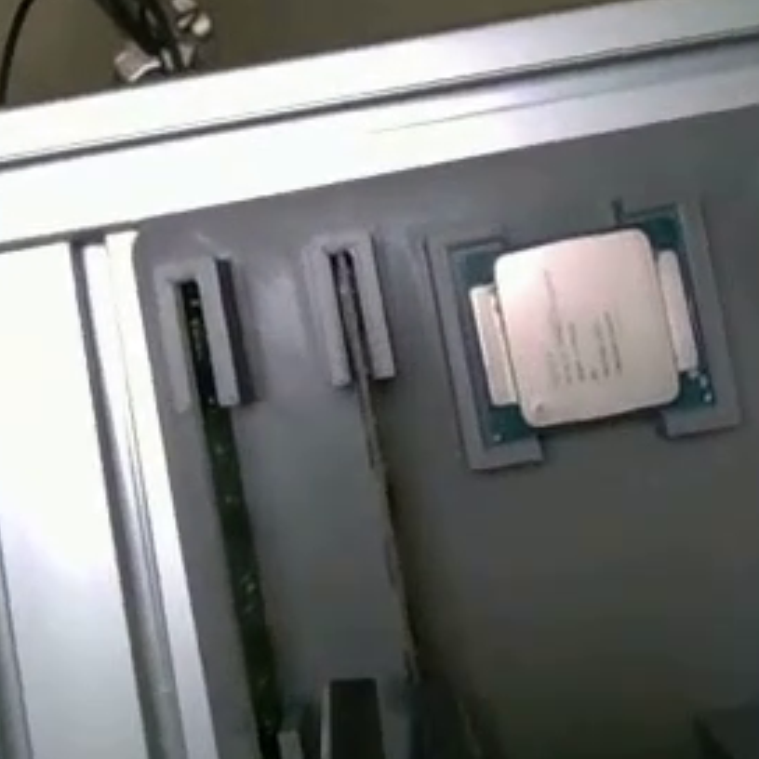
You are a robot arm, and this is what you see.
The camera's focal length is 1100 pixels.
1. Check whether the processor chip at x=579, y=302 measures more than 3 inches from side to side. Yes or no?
No
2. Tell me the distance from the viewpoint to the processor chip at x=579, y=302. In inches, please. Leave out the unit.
9.9
